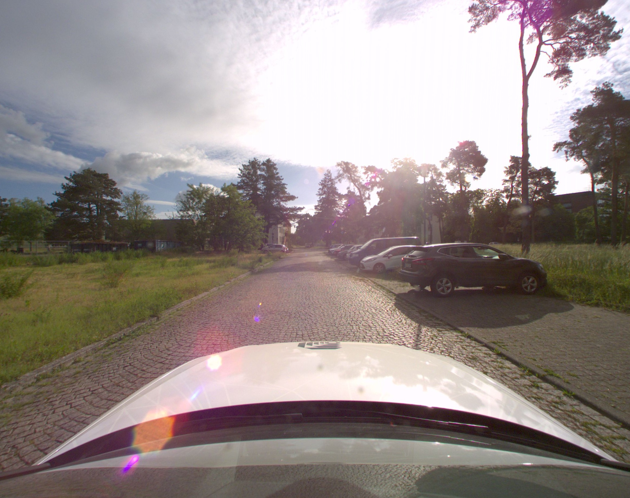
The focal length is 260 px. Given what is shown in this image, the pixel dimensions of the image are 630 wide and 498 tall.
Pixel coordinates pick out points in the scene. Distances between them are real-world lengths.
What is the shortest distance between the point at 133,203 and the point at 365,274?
216ft

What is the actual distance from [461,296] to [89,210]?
7515 centimetres

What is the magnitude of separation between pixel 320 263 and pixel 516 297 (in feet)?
45.7

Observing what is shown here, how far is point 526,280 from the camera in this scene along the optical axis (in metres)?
7.79

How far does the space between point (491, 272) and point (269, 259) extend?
1806 cm

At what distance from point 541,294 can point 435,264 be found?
312 cm

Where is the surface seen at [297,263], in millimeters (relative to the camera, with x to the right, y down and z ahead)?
(-1357, 1095, 20139)

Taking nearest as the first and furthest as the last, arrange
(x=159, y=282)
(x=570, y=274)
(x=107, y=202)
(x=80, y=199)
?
(x=570, y=274)
(x=159, y=282)
(x=80, y=199)
(x=107, y=202)

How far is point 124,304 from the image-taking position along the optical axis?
591cm

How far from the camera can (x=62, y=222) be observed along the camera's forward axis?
171 feet

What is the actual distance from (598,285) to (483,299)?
296 centimetres

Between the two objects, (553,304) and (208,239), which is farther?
(208,239)

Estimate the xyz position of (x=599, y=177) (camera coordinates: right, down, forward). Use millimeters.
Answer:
(40251, -9992, 36404)

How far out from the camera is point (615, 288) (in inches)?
256

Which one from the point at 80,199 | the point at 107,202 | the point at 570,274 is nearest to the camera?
the point at 570,274

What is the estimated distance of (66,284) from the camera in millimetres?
10083

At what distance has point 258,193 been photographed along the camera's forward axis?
53.9 metres

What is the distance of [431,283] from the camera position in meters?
7.66

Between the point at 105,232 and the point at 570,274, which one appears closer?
the point at 570,274

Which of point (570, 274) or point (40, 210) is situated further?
point (40, 210)

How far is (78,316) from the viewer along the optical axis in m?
5.65

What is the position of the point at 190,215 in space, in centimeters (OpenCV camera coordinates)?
(-1825, -492, 3811)

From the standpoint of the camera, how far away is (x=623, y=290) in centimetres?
632
